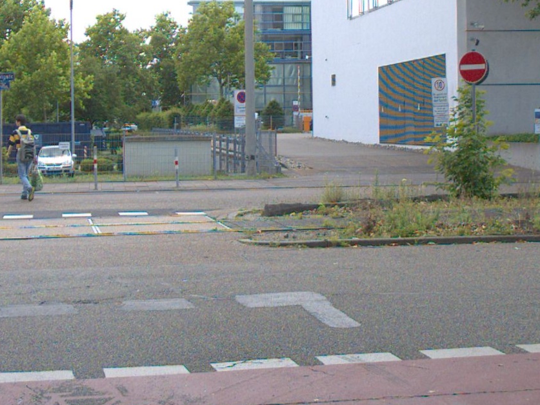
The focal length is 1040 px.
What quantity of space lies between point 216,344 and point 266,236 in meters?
7.67

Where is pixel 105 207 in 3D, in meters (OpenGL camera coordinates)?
(-3.21, -0.09, -20.29)

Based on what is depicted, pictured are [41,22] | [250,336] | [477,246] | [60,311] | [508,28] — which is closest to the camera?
[250,336]

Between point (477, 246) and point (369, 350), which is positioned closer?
point (369, 350)

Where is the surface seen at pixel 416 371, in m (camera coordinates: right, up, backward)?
(0.90, -1.00, -6.59)

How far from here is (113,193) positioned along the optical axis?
24315mm

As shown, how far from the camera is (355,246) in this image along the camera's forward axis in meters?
13.0

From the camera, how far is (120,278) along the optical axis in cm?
1040

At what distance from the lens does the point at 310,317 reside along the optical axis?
27.2 ft

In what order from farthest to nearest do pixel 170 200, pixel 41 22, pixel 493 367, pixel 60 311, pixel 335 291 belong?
1. pixel 41 22
2. pixel 170 200
3. pixel 335 291
4. pixel 60 311
5. pixel 493 367

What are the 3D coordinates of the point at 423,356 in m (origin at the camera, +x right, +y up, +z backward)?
(1.00, -0.96, -6.96)

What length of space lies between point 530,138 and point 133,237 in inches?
808

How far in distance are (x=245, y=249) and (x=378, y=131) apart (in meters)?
35.5

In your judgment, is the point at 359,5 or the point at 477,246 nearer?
the point at 477,246

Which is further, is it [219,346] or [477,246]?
[477,246]

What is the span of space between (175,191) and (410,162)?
447 inches

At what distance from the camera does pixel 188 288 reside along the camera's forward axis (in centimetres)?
973

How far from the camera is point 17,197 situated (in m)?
23.6

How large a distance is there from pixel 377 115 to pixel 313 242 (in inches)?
1380

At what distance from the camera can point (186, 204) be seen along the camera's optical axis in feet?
69.1

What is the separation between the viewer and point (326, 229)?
51.4ft

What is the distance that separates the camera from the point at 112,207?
66.5 feet

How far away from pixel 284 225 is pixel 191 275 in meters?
5.65
